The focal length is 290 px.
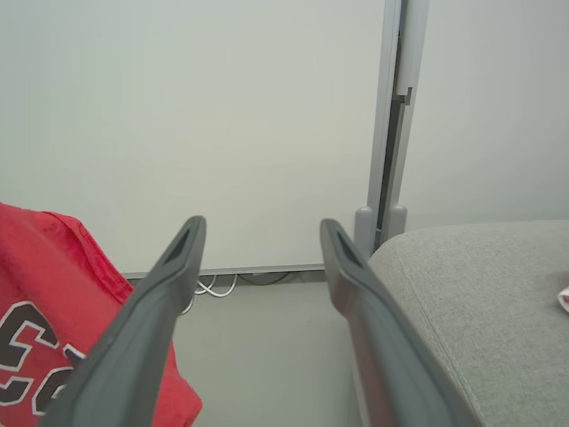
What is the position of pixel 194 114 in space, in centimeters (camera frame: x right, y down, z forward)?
(-18.8, -20.6, 58.7)

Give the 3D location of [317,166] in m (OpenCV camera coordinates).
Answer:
(0.073, -0.105, 0.653)

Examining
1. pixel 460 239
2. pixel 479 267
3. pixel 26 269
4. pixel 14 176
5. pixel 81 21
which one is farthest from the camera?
pixel 14 176

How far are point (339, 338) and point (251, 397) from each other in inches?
9.18

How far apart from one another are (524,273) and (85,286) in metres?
0.402

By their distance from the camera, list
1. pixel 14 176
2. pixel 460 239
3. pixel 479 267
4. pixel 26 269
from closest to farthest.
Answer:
1. pixel 26 269
2. pixel 479 267
3. pixel 460 239
4. pixel 14 176

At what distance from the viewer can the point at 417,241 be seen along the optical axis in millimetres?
396

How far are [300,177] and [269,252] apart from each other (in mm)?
220

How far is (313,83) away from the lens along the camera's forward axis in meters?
0.572

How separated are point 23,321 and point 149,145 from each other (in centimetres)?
49.8

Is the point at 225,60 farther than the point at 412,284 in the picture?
Yes

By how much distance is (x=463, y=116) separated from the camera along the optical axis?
0.611m

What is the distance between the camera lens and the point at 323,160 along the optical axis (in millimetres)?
648

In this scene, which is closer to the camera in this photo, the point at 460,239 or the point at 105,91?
the point at 460,239

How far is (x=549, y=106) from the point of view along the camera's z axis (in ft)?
1.962

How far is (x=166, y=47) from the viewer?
527 mm

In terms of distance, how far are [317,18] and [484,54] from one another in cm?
32.5

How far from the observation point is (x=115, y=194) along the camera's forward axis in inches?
26.01

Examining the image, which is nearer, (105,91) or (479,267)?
(479,267)

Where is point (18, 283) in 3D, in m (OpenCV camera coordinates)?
(-0.177, 0.047, 0.177)

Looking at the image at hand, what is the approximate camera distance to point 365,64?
56.0 centimetres

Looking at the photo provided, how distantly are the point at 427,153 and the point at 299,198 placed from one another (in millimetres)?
295

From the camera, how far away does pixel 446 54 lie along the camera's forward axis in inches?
21.89
